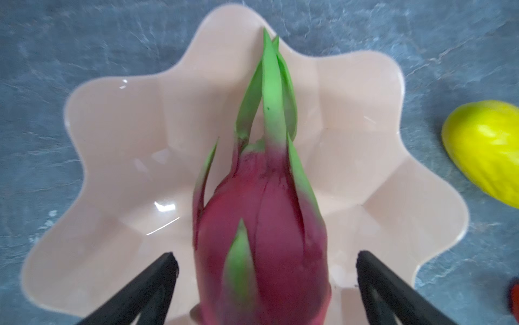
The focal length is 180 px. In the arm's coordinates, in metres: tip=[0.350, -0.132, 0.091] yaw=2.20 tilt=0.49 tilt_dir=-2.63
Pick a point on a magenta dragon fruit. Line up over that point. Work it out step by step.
Magenta dragon fruit: at (267, 219)
Spot straight below the gripper: (259, 265)
Gap right in the image: about 0.004 m
Gap up in the image: about 0.023 m
Image right, in the arm's axes = (cos(yaw), sin(yaw)) = (cos(2.20), sin(2.20)) = (-0.589, 0.808)
Image up, in the arm's axes = (-sin(yaw), cos(yaw)) = (-0.808, -0.589)
Move = gap right * image right + gap up * image up = 0.004 * (-0.589, 0.808) + 0.023 * (-0.808, -0.589) = (-0.021, -0.010) m
Goal = tip + move = (0.350, -0.132) + (-0.021, -0.010) = (0.329, -0.142) m
Length of the move = sqrt((-0.021)^2 + (-0.010)^2) = 0.023 m
Lined up to begin with (within 0.02 m)? 0.023 >= 0.02, so no
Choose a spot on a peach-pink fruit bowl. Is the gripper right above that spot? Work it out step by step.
Peach-pink fruit bowl: at (112, 135)
Spot straight below the gripper: (259, 265)
Gap right in the image: about -0.092 m
Gap up in the image: about 0.067 m
Image right, in the arm's axes = (cos(yaw), sin(yaw)) = (cos(2.20), sin(2.20)) = (-0.589, 0.808)
Image up, in the arm's axes = (-sin(yaw), cos(yaw)) = (-0.808, -0.589)
Move = gap right * image right + gap up * image up = -0.092 * (-0.589, 0.808) + 0.067 * (-0.808, -0.589) = (0.000, -0.114) m
Goal = tip + move = (0.350, -0.132) + (0.000, -0.114) = (0.350, -0.246) m
Length of the move = sqrt(0.000^2 + (-0.114)^2) = 0.114 m
Lined up (within 0.02 m)? 0.114 >= 0.02, so no
